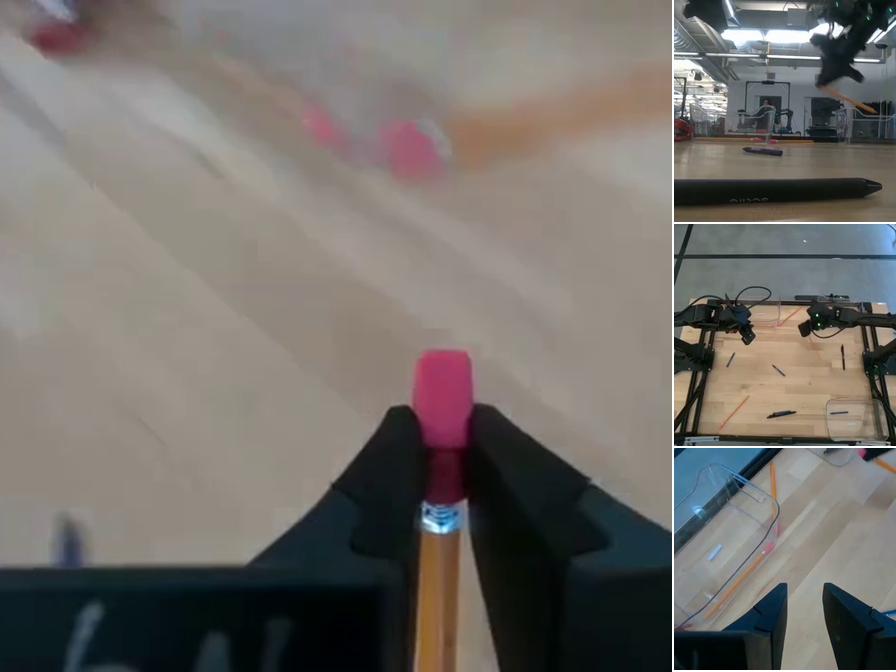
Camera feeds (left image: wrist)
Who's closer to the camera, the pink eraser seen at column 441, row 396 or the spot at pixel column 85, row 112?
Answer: the pink eraser seen at column 441, row 396
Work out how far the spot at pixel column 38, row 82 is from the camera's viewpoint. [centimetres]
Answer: approx. 41.8 centimetres
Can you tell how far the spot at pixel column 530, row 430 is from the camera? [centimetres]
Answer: approx. 23.4 centimetres
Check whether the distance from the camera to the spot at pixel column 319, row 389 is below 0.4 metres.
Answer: yep
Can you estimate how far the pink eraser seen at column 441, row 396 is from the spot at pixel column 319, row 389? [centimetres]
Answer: approx. 18.1 centimetres
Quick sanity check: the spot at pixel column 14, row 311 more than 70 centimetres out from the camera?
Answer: nope
